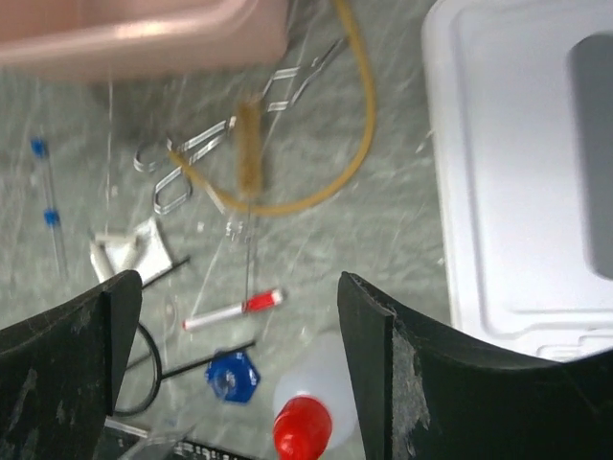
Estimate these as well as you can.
how far forward along the gripper's axis is the red-tipped white pen relative to the finger tips
Give it in meters. Digits only.
0.116

Where in the image can you see the brush?
(248, 134)

